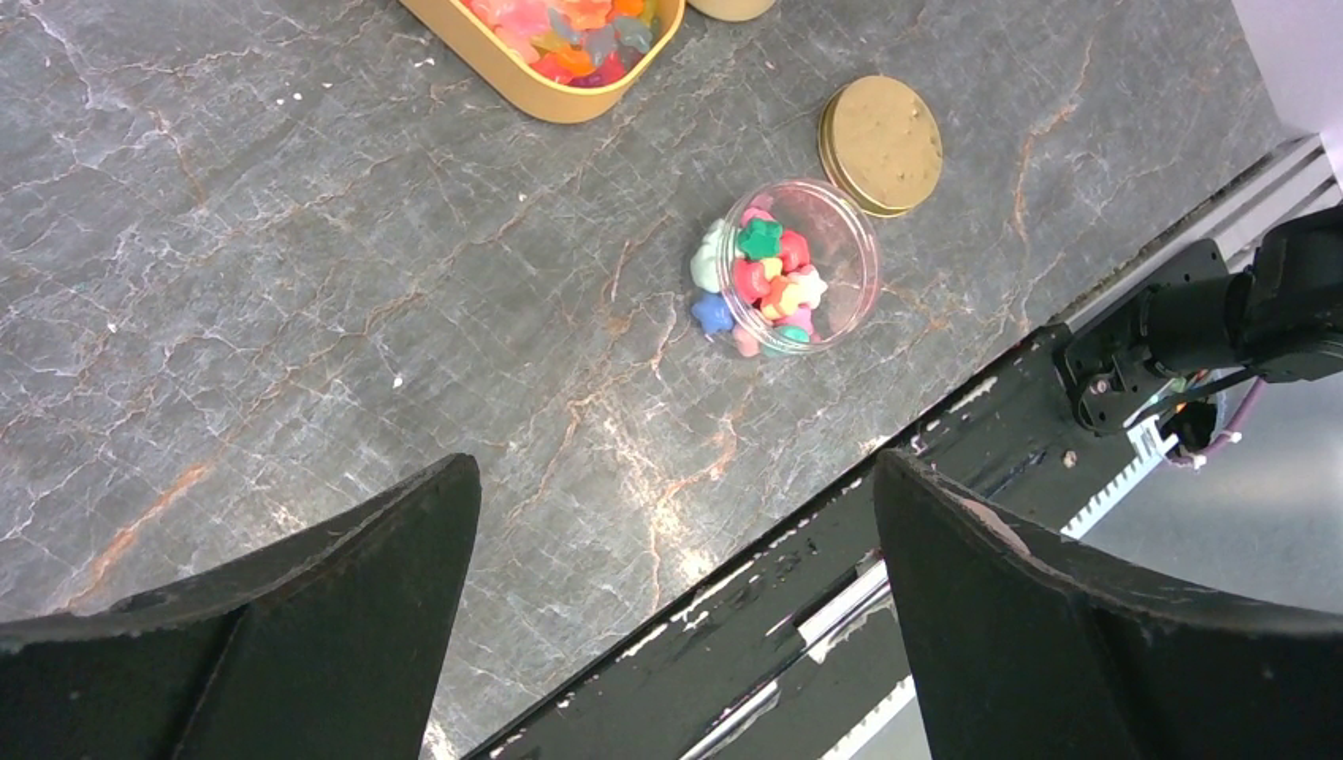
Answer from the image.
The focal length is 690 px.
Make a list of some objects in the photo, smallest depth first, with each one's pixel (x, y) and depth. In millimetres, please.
yellow plastic container: [532, 94], 310 mm
colorful star candy: [760, 238], 341 mm
colorful star candy: [711, 312], 346 mm
colorful star candy: [784, 296], 347 mm
colorful gummy candy: [773, 273], 359 mm
colorful star candy: [808, 281], 364 mm
clear plastic cup: [843, 246], 382 mm
round gold lid: [879, 141], 404 mm

